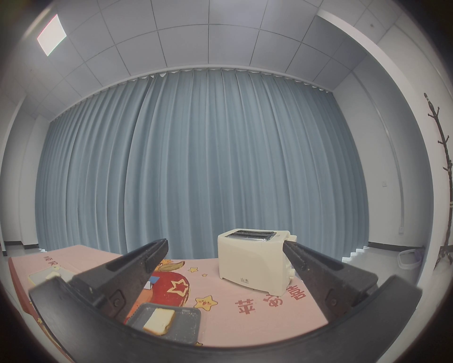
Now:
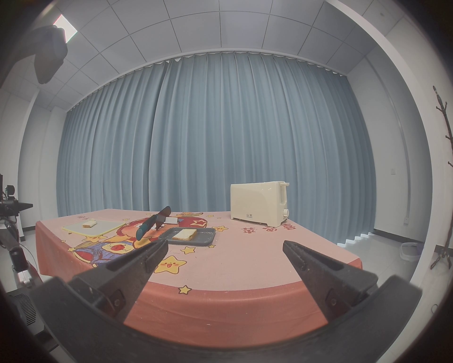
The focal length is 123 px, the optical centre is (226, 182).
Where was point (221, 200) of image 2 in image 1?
[207, 233]
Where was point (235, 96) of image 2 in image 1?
[221, 115]
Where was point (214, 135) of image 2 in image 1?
[198, 158]
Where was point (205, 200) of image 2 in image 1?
[188, 233]
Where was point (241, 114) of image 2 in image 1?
[227, 135]
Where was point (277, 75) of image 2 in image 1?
[265, 93]
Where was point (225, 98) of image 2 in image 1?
[211, 118]
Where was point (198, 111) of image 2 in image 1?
[181, 131]
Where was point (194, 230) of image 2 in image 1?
[171, 314]
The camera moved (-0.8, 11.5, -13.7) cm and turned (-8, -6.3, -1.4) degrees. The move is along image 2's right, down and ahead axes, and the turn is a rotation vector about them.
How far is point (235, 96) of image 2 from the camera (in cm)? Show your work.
Same point in image 1: (221, 115)
Lens distortion: too large to triangulate
Depth by eye ~ 126.5 cm
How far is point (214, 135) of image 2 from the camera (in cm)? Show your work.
Same point in image 1: (198, 158)
Lens distortion: small
Without the rotation = (198, 158) rotated by (8, 6.3, 1.4) degrees = (212, 140)
Disparity in y = 140 - 135 = 5 px, too small to triangulate
Depth by eye ~ 125.4 cm
